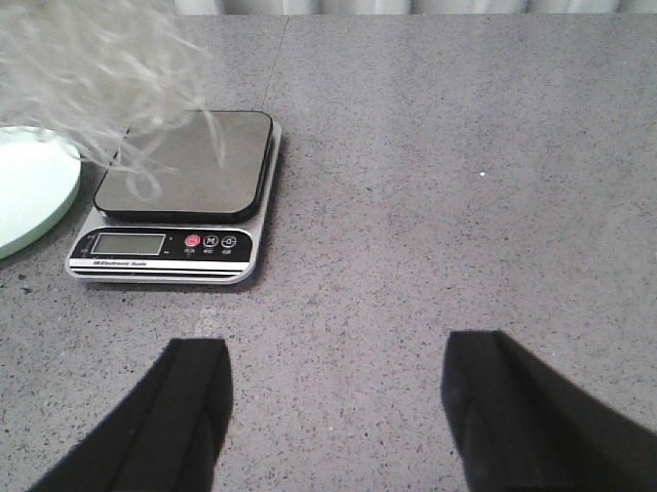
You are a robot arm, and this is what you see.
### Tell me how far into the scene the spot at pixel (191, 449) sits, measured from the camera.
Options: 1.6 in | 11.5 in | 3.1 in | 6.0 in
3.1 in

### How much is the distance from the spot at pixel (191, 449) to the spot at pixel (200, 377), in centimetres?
1.6 cm.

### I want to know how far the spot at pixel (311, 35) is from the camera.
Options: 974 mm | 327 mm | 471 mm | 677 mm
677 mm

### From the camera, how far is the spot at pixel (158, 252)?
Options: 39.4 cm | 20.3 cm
39.4 cm

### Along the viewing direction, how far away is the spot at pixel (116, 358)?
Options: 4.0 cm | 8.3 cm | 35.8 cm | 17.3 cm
35.8 cm

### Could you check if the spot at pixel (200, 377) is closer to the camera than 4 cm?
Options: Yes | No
No

